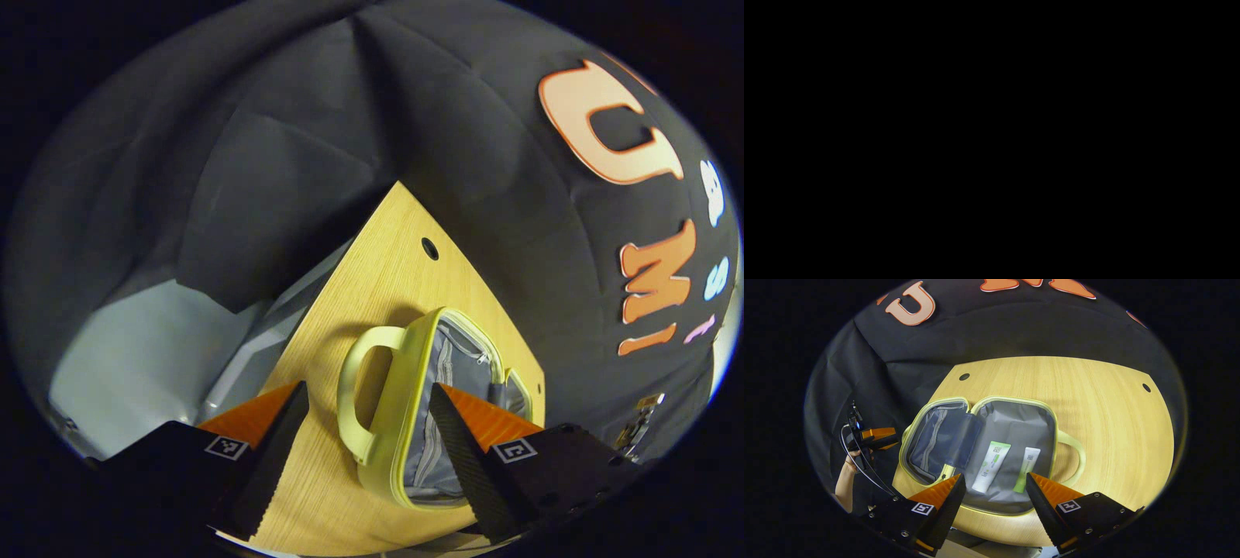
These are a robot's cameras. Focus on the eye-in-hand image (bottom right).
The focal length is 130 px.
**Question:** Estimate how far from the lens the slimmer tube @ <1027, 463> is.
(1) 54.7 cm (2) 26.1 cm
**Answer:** (2)

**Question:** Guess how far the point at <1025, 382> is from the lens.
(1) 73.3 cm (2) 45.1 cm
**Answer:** (2)

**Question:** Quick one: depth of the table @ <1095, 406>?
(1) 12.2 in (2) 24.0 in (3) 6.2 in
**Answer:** (1)

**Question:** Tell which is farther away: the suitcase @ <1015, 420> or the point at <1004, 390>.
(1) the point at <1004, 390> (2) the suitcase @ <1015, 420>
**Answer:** (1)

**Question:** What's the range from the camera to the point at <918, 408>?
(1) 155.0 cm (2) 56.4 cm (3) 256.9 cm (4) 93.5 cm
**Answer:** (4)

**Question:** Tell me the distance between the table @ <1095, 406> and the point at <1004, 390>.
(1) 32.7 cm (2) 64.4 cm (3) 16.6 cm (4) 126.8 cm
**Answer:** (1)

